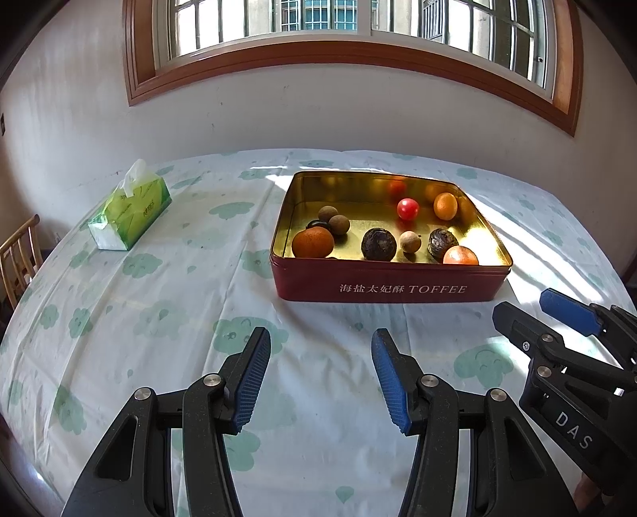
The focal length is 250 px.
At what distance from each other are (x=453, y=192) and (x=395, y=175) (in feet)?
0.300

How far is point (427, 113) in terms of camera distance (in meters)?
0.517

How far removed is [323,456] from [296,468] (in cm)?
2.0

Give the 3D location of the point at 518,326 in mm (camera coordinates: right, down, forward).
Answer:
(108, 31, 98)

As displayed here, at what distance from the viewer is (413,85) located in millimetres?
470

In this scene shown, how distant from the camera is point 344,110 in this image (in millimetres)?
546

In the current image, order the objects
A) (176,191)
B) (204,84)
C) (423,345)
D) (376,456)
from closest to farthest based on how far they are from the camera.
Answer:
(376,456) < (423,345) < (176,191) < (204,84)

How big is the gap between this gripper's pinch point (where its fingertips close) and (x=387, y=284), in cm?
9.3

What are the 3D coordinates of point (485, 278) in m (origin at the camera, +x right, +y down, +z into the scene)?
(0.155, 0.008, 0.192)

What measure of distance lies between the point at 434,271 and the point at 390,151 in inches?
21.49

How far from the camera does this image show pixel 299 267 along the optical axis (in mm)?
194

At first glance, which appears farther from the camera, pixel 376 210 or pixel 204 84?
pixel 204 84

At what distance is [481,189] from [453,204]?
0.673ft

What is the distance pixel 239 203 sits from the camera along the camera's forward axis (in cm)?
34.9

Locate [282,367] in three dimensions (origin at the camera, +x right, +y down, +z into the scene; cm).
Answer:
(-2.9, 7.6, 17.7)

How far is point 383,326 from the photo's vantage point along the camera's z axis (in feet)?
0.664

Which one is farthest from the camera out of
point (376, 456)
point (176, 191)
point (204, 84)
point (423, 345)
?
point (204, 84)

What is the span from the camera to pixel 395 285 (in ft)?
0.659

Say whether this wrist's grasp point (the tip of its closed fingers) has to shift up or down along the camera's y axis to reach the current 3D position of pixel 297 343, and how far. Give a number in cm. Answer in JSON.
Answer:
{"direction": "down", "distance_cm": 2.5}

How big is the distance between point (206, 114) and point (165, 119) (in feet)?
0.532

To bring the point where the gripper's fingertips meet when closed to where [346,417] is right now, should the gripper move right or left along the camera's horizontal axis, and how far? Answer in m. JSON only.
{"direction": "right", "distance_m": 0.019}

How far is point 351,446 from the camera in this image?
13.3 centimetres

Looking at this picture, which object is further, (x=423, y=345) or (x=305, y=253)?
(x=305, y=253)

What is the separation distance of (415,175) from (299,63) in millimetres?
413

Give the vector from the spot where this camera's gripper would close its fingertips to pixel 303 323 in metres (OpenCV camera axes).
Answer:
(-0.014, 0.012, 0.076)

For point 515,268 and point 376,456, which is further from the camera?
point 515,268

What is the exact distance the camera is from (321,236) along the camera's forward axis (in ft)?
0.772
